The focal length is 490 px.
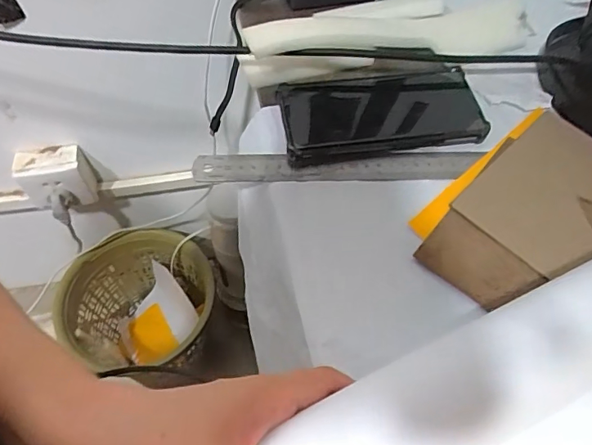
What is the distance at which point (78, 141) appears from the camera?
696mm

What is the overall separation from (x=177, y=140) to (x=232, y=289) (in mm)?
362

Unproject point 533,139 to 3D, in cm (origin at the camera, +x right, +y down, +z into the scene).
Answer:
(19.3, -6.8, 39.7)

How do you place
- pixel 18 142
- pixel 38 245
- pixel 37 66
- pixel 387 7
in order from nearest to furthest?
pixel 387 7
pixel 37 66
pixel 18 142
pixel 38 245

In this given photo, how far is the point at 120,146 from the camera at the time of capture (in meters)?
0.714

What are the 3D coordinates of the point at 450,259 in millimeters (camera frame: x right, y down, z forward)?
(109, 26, 343)

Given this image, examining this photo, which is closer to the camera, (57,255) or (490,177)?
(490,177)

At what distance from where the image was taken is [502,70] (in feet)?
1.427

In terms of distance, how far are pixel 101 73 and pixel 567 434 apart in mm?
588

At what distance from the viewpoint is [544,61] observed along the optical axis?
0.426m

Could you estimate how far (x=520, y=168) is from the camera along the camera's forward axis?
381mm

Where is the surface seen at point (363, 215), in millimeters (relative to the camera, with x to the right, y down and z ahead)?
(51, -5, 366)

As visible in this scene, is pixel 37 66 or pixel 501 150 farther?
pixel 37 66

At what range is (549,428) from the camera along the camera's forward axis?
0.842 ft

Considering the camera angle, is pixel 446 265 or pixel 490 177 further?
pixel 490 177

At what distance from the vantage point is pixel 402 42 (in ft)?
1.483

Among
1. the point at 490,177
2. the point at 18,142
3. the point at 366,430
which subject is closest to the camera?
the point at 366,430

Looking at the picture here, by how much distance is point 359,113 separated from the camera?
0.473 m

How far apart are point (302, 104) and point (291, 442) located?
12.10 inches

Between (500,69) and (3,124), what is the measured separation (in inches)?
24.09

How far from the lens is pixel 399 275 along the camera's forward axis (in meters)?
0.336

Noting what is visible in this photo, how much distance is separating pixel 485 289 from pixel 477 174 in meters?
0.094

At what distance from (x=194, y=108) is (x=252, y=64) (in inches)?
9.66
